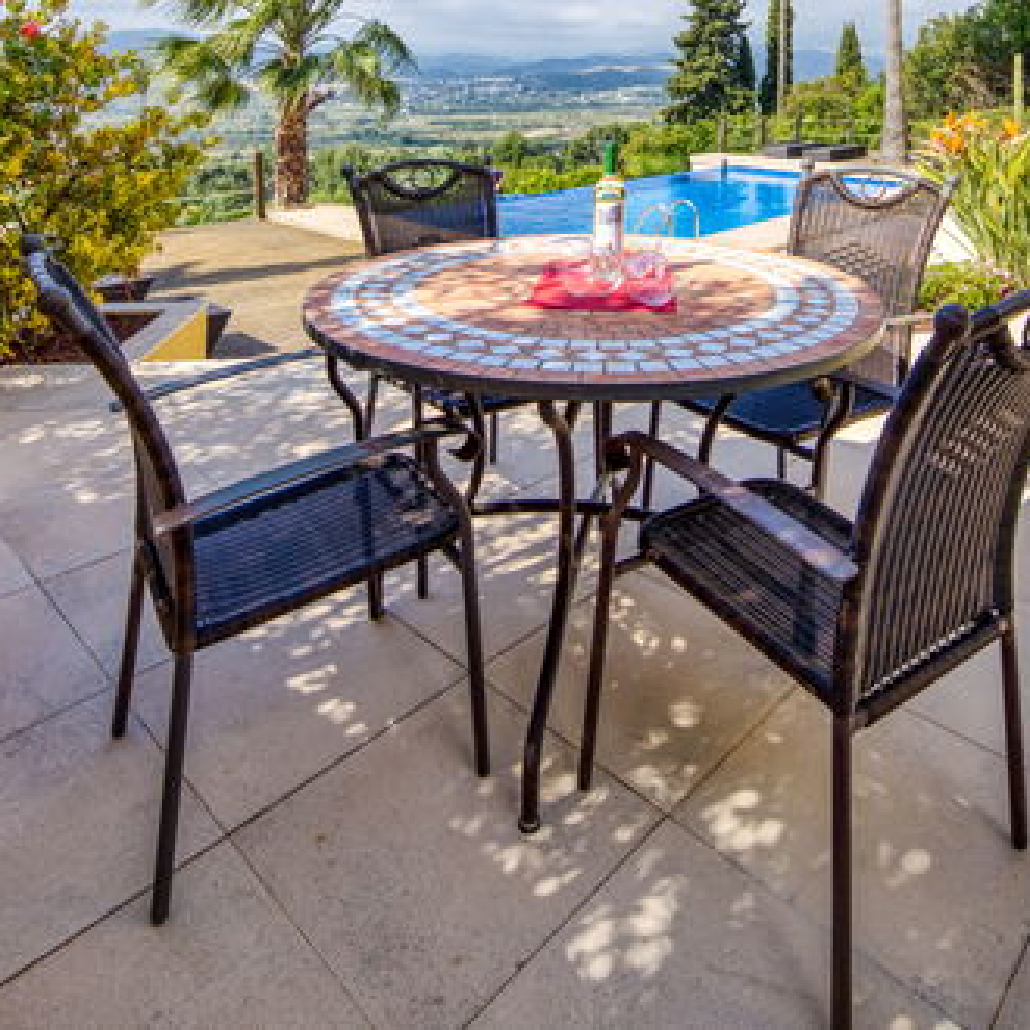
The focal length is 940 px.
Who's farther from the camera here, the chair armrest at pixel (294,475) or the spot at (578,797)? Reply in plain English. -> The spot at (578,797) is farther.
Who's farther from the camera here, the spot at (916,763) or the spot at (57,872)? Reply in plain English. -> The spot at (916,763) is farther.
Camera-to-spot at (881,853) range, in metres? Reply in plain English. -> About 1.60 meters.
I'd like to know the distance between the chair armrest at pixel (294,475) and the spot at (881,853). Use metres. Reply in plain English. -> Estimated: 1.13 meters.
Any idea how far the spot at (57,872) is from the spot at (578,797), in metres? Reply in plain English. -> About 0.86 meters apart.
